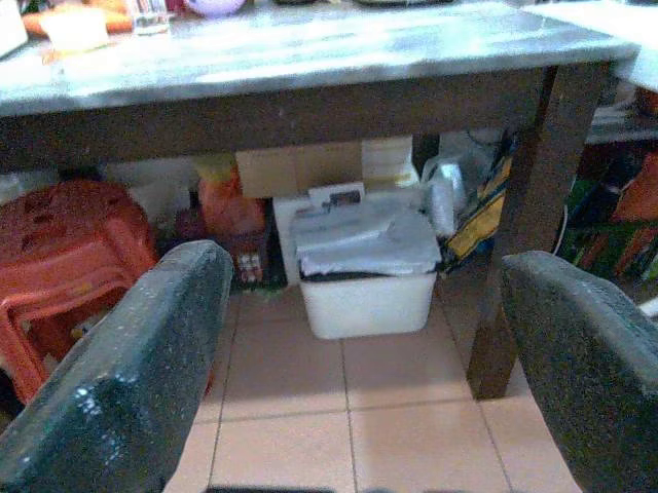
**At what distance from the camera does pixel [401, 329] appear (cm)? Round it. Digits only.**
103

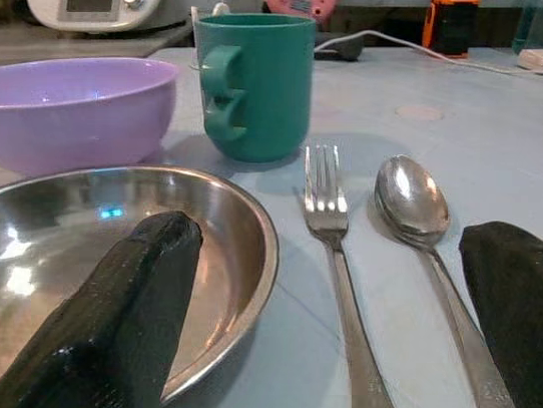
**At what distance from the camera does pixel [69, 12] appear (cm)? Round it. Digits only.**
77

